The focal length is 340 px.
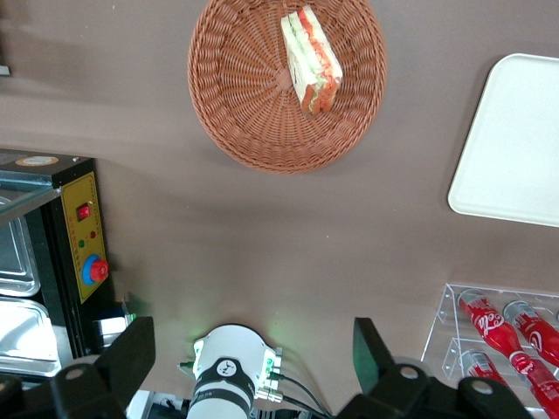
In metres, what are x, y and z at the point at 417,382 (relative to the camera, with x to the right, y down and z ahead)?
(0.040, 0.050, 0.099)

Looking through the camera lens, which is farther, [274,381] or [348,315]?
[274,381]

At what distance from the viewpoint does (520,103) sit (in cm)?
54.0

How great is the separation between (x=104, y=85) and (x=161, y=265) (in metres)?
0.36

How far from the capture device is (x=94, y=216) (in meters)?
0.64

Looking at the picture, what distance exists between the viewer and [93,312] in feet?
2.17

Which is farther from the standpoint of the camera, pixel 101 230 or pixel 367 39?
pixel 101 230

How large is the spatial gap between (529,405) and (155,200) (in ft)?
2.93

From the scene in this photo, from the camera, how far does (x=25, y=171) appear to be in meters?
0.52

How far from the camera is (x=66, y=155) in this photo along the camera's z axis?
621 millimetres

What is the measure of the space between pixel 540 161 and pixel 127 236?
77.3 centimetres

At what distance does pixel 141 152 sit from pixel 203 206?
148mm

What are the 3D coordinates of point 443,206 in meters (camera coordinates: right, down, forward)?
(0.295, -0.014, 0.616)

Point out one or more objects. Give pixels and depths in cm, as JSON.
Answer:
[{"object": "basket", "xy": [244, 106], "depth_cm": 56.1}, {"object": "tray", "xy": [516, 148], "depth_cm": 56.7}, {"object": "sandwich", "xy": [310, 60], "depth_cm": 44.4}]

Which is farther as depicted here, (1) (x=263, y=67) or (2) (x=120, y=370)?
(1) (x=263, y=67)

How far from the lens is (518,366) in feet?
1.74

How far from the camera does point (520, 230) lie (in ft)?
2.05

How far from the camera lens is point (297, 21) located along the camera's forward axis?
0.49m
